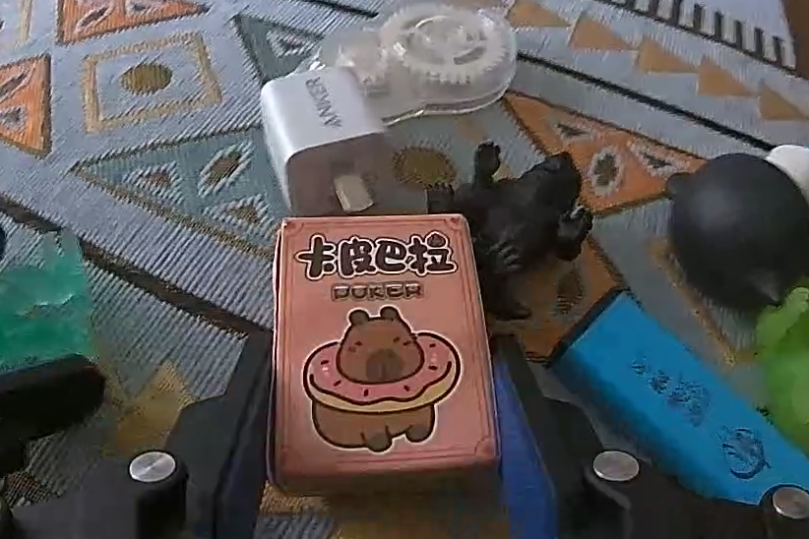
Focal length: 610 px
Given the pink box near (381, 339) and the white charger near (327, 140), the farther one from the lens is the white charger.
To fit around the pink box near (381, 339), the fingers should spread 0.039 m.
